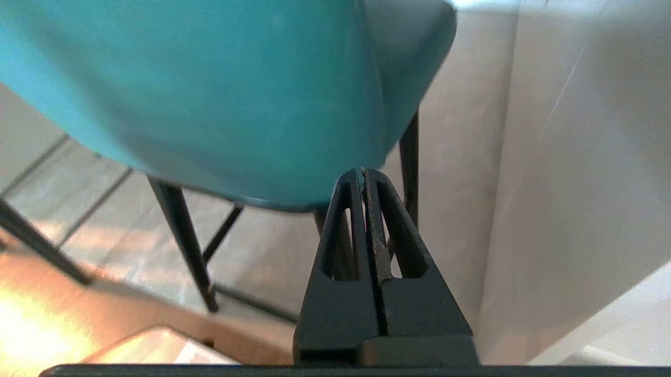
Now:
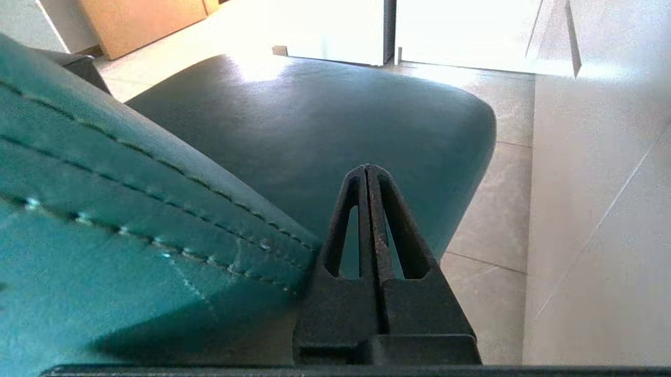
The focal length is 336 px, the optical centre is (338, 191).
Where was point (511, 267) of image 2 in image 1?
[484, 187]
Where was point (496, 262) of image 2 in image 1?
[471, 184]
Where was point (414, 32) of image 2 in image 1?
out of view
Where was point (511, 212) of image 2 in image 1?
[486, 142]
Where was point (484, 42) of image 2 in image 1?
out of view
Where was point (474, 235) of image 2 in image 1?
[452, 163]
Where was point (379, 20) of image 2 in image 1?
out of view
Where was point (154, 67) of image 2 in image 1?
hidden
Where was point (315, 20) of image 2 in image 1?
out of view
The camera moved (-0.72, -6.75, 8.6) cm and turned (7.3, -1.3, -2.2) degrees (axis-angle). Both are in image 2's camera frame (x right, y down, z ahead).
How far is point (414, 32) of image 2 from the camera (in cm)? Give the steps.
Same point in image 1: out of view, so can't triangulate
Estimated depth ≈ 175.3 cm
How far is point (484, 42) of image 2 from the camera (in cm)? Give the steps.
Same point in image 1: out of view, so can't triangulate
Estimated depth ≈ 164.1 cm
